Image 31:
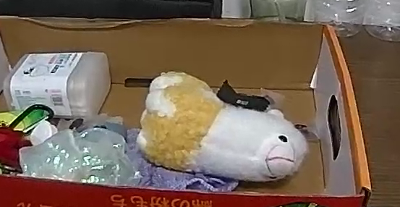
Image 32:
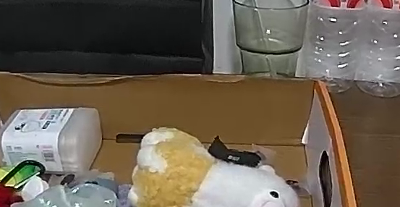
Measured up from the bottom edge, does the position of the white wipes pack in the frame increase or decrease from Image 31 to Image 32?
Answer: Decrease.
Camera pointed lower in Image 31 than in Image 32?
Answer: Yes.
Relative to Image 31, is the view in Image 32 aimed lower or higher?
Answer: Higher.
